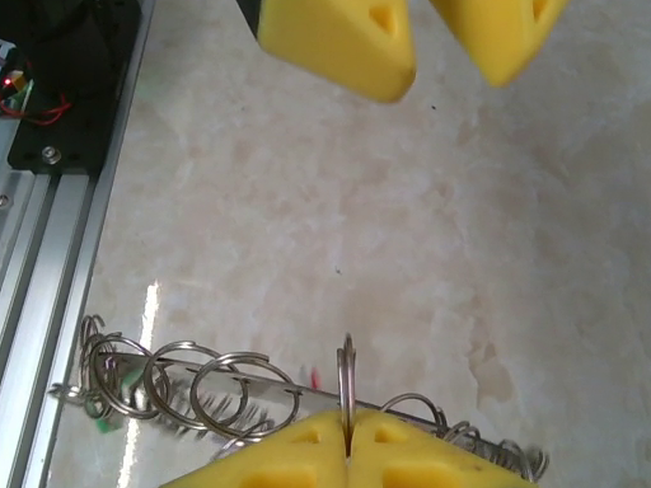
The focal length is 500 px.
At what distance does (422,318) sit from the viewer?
348mm

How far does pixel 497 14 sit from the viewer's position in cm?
11.9

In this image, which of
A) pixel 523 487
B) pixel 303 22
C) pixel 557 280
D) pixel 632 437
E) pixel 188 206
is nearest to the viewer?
pixel 523 487

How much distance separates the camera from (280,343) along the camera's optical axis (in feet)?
1.11

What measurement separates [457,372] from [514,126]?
0.23 m

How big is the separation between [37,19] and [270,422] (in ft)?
1.00

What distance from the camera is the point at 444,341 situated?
0.34m

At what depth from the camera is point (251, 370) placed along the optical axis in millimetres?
330

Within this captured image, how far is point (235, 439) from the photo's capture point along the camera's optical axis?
305mm

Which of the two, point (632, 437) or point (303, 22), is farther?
point (632, 437)

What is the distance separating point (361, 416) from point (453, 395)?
0.26 meters

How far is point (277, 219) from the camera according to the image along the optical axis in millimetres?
384

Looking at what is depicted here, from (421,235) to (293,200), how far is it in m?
0.10

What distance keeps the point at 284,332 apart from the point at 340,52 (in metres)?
0.26

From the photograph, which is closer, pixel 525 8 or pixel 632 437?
pixel 525 8

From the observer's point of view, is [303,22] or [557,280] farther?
[557,280]

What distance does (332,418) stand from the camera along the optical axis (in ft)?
0.28

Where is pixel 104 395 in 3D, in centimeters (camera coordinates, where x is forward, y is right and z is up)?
(31.8, -13.9, -9.6)

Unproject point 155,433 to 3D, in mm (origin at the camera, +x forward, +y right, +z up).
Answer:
(312, -105, -118)

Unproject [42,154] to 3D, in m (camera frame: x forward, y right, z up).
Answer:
(0.391, -0.217, 0.069)

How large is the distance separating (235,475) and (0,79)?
19.45 inches

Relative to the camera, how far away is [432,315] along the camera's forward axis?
0.35 m

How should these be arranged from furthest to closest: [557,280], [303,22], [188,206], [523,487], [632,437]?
[188,206]
[557,280]
[632,437]
[303,22]
[523,487]
